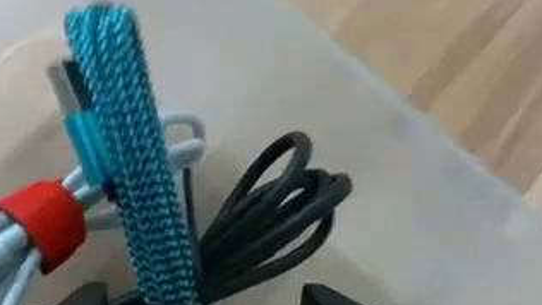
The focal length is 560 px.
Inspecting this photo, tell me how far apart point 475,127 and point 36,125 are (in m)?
0.151

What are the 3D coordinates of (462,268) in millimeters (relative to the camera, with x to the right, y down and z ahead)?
(63, 39, 197)

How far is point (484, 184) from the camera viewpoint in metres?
0.209

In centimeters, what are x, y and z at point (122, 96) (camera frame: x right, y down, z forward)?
(-3.2, -1.2, 11.7)

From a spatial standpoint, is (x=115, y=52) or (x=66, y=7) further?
(x=66, y=7)

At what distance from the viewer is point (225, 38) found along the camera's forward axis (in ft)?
0.630

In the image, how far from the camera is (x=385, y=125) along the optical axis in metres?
0.202

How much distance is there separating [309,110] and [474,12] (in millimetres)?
79

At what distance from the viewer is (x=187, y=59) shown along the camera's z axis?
0.608ft

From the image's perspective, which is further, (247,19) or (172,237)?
(247,19)

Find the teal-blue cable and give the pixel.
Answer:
[138,228]

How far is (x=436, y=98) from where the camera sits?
0.697 feet

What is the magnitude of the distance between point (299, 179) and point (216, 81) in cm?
5.8

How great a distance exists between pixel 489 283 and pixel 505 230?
2.0cm

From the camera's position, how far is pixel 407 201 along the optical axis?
7.76 inches

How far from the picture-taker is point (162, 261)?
121mm

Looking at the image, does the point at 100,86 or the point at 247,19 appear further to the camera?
the point at 247,19

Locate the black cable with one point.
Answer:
[268, 220]

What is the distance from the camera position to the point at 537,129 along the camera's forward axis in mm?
222
